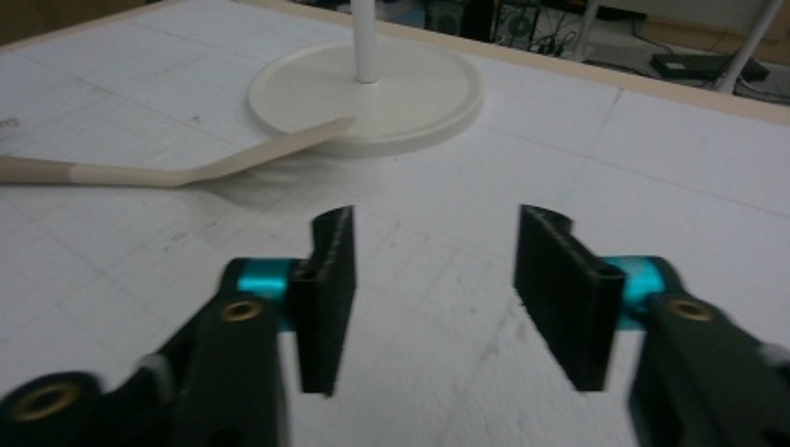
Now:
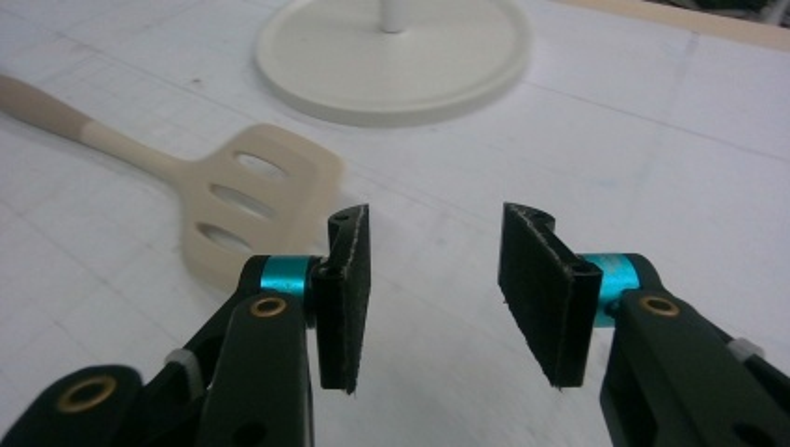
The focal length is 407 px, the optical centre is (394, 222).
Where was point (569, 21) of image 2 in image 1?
[518, 77]
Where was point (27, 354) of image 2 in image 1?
[30, 329]
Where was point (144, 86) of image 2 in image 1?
[149, 121]
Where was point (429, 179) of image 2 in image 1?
[389, 197]
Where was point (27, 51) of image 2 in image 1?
[49, 92]
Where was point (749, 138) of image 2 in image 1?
[657, 170]
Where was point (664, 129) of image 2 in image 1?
[589, 161]
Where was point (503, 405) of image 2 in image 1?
[436, 368]
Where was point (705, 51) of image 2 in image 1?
[628, 103]
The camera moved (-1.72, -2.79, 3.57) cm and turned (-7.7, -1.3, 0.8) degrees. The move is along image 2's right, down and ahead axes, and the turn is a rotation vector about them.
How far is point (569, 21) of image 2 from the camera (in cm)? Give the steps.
Match in image 1: (518, 77)
Lens distortion: small
With the camera's turn undone = (518, 77) rotated by (7.7, 1.3, -0.8) degrees = (533, 9)
Disparity in x = 533 − 569 = -36 px
Pixels from centre = 533 − 394 = 139 px
Depth = (focal length × move right − pixels from centre × move ahead) / disparity = (407 × (-1.72) − 139 × 3.57) / (-36) = (-700.04 − 496.23) / (-36) = -1196.27 / (-36) = 33.2 cm
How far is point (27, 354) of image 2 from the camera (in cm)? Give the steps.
Match in image 1: (30, 329)
Lens distortion: small
With the camera's turn undone = (30, 329) rotated by (7.7, 1.3, -0.8) degrees = (56, 275)
Disparity in y = 275 − 354 = -79 px
Pixels from centre = 275 − 222 = 53 px
Depth = (focal length × move down − pixels from centre × move ahead) / disparity = (407 × (-2.79) − 53 × 3.57) / (-79) = (-1135.53 − 189.21) / (-79) = -1324.74 / (-79) = 16.8 cm
